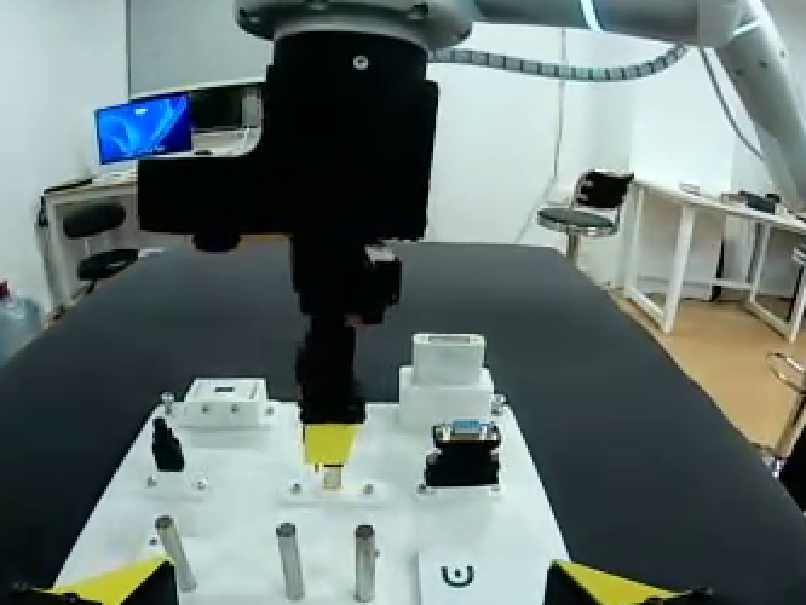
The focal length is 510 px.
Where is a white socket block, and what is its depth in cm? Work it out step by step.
Location: (448, 359)
Edge pixels: (412, 360), (482, 360)
Size in pixels = 482 - 412 = 70 px
Actual size ≈ 4.4 cm
Distance = focal length · actual size / size in pixels = 510 · 4.4 / 70 = 32.1 cm
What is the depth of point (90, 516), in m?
0.252
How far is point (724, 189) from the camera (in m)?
2.332
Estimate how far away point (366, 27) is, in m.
0.146
